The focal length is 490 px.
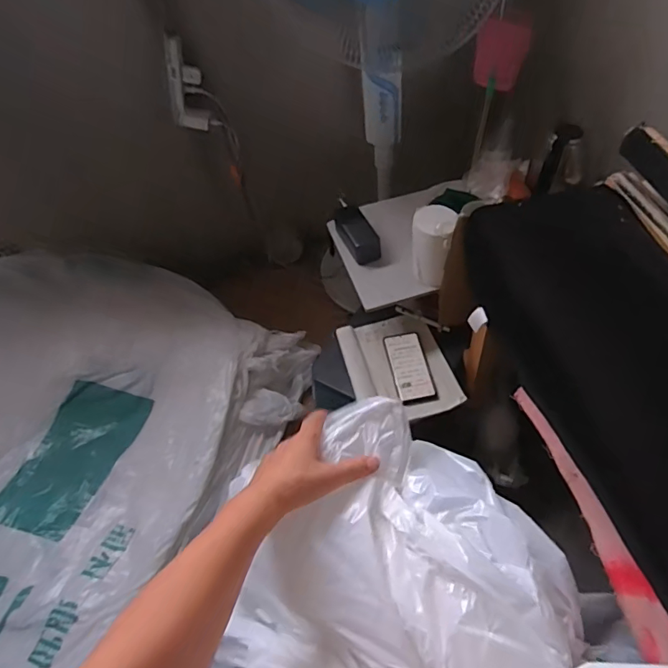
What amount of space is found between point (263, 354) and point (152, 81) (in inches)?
26.44

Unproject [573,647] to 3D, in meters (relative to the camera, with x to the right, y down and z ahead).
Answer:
(0.228, 0.299, 0.418)

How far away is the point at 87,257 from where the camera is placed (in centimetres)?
144.9

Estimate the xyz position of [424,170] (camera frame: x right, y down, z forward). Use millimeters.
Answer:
(247, -421, 1290)

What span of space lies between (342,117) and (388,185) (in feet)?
0.986

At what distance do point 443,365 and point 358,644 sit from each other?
608 millimetres

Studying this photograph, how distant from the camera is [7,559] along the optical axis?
1.054 meters

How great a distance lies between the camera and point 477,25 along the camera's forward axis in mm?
833

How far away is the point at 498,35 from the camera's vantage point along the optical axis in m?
1.083

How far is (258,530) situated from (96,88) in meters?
1.092

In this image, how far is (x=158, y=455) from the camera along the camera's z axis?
1.185m

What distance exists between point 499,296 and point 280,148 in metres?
1.016

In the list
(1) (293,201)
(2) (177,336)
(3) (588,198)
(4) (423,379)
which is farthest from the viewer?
(1) (293,201)

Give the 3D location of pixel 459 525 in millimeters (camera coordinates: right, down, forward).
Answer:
(129, 194, 470)

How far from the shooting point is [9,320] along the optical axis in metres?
1.416

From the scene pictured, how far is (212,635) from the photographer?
37.1cm

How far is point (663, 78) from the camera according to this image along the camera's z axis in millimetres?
882

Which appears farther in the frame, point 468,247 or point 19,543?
point 19,543

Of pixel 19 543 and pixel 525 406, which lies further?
pixel 19 543

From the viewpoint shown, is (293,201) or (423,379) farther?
(293,201)

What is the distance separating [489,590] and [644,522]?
19.1cm

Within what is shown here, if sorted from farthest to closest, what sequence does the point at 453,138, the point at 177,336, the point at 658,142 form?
1. the point at 177,336
2. the point at 453,138
3. the point at 658,142

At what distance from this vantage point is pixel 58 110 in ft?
3.877
